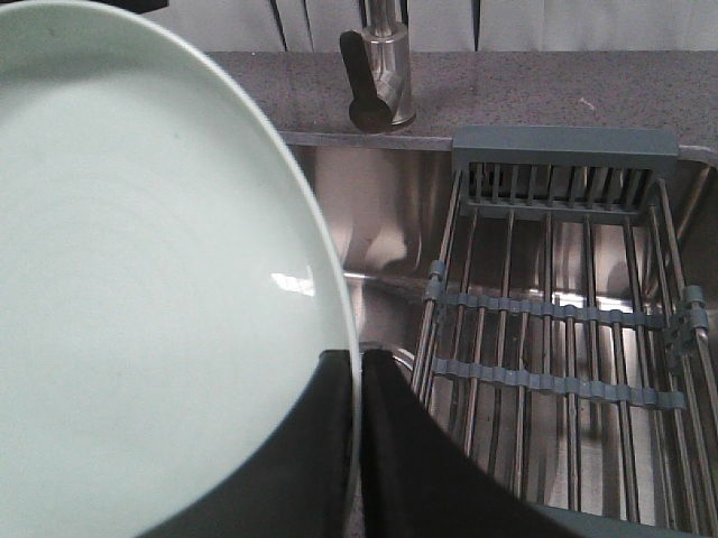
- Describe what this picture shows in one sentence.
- A pale, smooth plate is close to the camera on the left, in front of a metal sink with a rack of metal bars and grey plastic parts on the right and a faucet behind.
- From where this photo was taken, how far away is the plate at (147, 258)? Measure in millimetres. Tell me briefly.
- About 160mm from the camera.
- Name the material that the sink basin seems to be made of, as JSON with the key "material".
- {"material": "metal"}
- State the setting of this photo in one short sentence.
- It was taken at a sink, probably in a kitchen.
